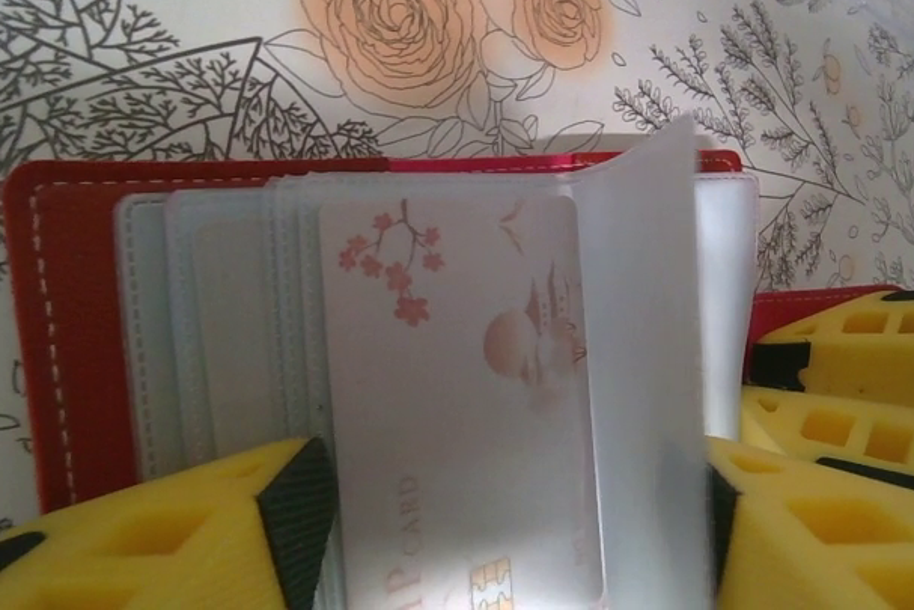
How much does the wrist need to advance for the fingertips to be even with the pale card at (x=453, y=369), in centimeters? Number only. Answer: 0.8
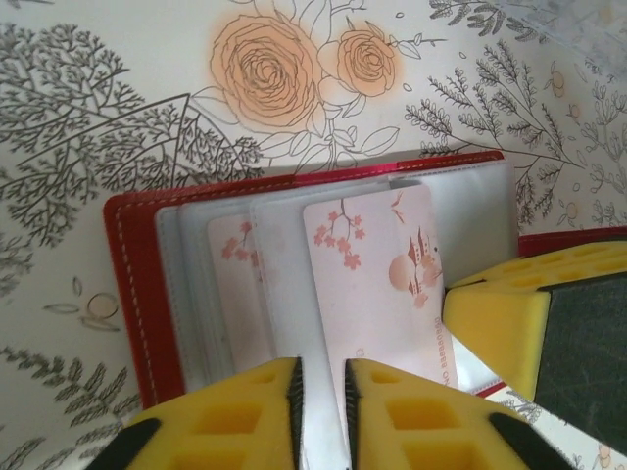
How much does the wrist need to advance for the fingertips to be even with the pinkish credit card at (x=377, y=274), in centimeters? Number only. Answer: 4.2
